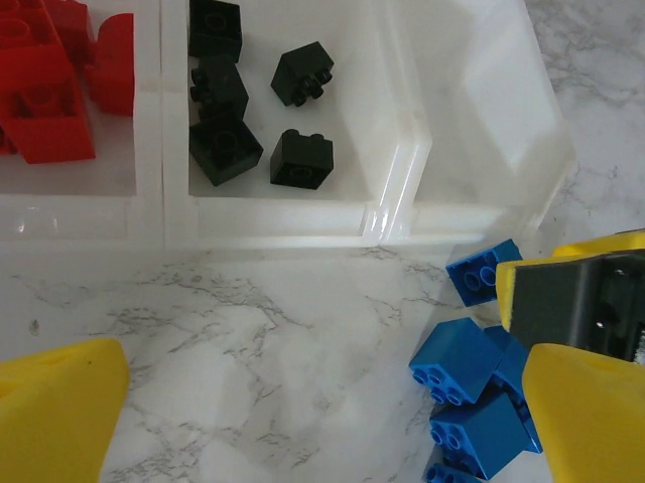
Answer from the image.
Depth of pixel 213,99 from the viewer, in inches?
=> 8.8 in.
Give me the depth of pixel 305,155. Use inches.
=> 9.1 in.
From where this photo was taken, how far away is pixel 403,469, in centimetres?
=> 22.8 cm.
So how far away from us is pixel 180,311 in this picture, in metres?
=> 0.214 m.
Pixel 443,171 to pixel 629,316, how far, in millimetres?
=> 177 mm.
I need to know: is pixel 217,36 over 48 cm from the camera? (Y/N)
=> N.
